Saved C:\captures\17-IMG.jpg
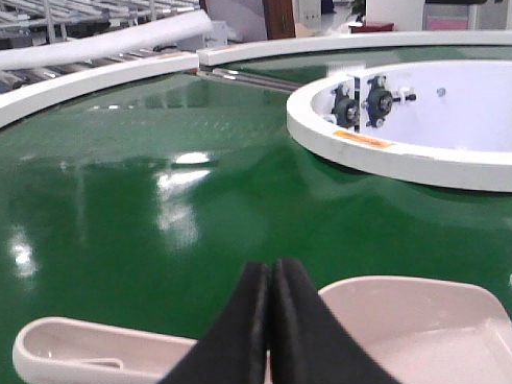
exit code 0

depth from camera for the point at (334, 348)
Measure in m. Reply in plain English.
It's roughly 0.080 metres from the lens.

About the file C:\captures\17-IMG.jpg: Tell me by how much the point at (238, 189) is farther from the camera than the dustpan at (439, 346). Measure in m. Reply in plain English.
By about 0.260 metres.

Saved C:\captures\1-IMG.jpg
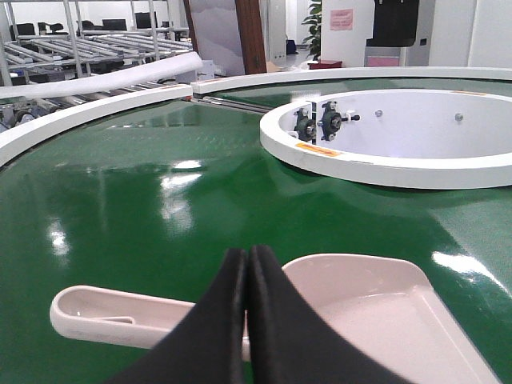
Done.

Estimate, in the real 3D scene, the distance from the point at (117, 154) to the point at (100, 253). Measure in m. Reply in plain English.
Roughly 0.380 metres in a straight line.

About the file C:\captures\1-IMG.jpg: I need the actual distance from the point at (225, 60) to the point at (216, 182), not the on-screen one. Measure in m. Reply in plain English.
I'd say 1.606 metres.

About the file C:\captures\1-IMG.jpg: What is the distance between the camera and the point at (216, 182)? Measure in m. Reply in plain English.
I'd say 0.631 metres.

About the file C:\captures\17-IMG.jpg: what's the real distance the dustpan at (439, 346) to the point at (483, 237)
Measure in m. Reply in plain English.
Best guess: 0.165 metres.

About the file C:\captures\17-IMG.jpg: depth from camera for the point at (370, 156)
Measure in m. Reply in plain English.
Its depth is about 0.607 metres.

